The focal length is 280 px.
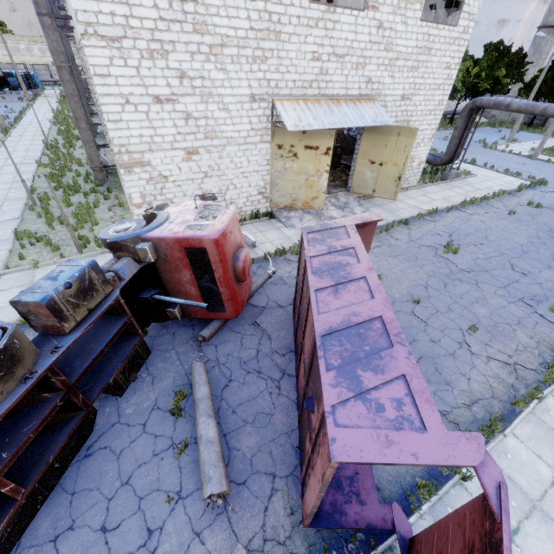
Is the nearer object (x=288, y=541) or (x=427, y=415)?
(x=427, y=415)

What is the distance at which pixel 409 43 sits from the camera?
13.5 meters

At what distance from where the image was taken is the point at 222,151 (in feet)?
39.3

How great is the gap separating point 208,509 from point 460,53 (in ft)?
74.6

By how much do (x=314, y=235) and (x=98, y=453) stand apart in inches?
268

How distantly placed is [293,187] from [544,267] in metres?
11.9

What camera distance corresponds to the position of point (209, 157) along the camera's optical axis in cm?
1185

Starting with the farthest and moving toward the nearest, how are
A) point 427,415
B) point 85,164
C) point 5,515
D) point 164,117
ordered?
1. point 85,164
2. point 164,117
3. point 5,515
4. point 427,415

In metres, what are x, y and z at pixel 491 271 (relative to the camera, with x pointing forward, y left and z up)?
(11.72, -9.06, 0.24)

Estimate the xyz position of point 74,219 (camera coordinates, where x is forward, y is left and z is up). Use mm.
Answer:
(13648, 9959, 2836)

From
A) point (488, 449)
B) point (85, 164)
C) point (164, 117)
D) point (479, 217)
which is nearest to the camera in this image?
point (488, 449)

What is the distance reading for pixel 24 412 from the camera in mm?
4863

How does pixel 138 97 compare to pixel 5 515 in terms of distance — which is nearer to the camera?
pixel 5 515

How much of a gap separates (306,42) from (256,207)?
705 cm

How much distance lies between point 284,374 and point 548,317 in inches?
372

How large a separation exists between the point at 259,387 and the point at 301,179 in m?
10.4

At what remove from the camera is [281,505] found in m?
5.22

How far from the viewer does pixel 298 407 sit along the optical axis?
6586 millimetres

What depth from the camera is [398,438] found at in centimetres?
326

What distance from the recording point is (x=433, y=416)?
3.48 meters

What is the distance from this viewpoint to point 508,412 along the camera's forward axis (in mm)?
6852

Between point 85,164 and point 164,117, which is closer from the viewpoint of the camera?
point 164,117

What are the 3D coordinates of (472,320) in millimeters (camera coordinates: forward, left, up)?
(9328, -6573, -1472)
